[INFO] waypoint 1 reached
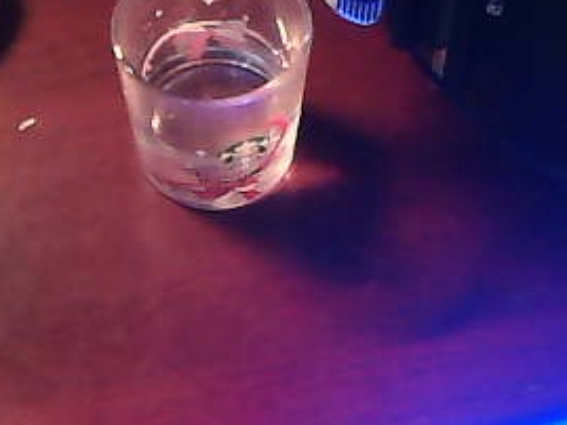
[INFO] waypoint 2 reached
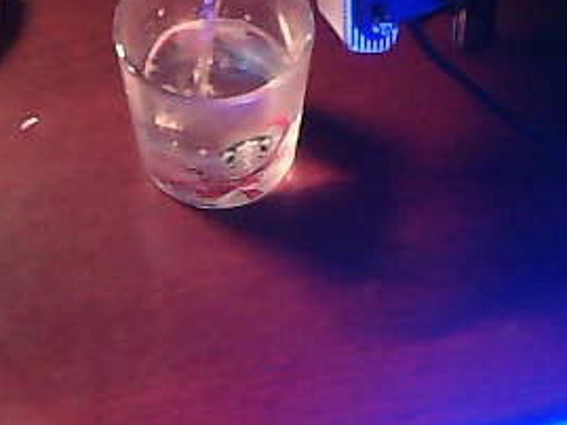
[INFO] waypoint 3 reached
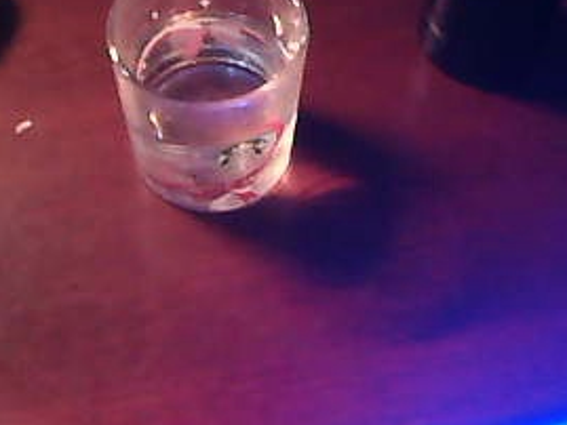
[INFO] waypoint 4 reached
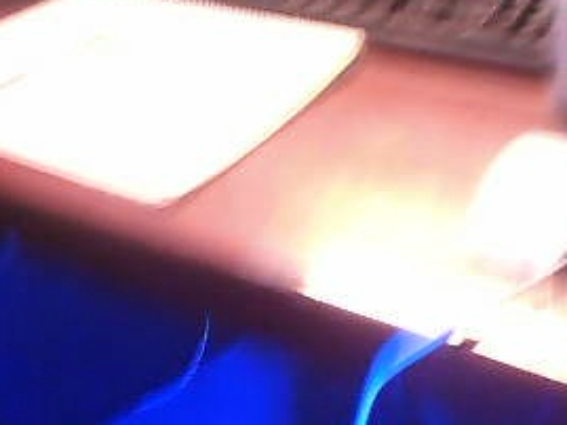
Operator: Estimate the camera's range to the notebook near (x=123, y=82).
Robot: ~0.67 meters
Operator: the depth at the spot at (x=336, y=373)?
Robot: ~0.49 meters
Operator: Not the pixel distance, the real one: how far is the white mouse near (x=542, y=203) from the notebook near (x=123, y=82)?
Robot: ~0.31 meters
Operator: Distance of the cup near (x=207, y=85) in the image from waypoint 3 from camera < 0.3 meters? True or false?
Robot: false
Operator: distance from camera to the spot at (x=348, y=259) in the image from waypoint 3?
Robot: ~0.43 meters
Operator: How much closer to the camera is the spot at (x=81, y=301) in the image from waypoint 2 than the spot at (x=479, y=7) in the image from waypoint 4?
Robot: 0.28 meters
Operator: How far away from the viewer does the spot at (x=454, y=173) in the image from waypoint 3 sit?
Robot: ~0.45 meters
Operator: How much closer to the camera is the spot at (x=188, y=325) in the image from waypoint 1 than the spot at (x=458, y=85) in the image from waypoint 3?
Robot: 0.06 meters
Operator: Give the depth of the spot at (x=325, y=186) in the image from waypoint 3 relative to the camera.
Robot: ~0.45 meters
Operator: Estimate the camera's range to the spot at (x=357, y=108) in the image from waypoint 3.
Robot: ~0.47 meters
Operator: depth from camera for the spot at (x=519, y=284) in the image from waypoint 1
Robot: ~0.43 meters
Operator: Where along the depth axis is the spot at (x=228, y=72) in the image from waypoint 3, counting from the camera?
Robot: ~0.43 meters
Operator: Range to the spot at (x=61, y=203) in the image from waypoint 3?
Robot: ~0.44 meters
